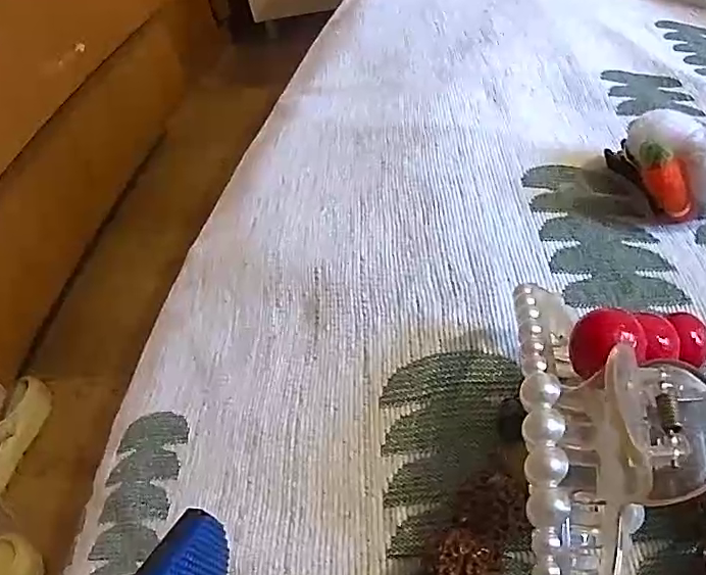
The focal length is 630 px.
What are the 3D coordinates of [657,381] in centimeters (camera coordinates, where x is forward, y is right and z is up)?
(12.3, 6.5, -2.0)

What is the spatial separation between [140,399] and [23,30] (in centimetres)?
71.2

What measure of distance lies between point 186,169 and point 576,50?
3.253ft

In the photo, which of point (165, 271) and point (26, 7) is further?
point (165, 271)

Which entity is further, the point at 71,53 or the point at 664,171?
the point at 71,53

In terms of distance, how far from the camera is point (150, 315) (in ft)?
3.071

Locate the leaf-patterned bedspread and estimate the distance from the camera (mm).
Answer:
[362, 242], 251 mm

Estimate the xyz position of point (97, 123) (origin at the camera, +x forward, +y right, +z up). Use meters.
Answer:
(0.957, -0.427, 0.270)

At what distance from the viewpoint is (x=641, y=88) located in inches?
11.73

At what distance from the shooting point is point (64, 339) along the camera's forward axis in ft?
3.107

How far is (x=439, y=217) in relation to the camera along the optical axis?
0.245 metres

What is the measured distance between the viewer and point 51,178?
0.864 metres

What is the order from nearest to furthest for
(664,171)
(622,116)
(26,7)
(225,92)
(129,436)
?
(664,171) → (129,436) → (622,116) → (26,7) → (225,92)

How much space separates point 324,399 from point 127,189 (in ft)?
3.629

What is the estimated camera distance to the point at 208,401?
22.6cm

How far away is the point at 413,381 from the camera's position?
0.636 ft

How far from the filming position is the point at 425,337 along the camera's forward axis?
0.205m

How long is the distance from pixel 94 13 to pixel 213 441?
0.883 metres
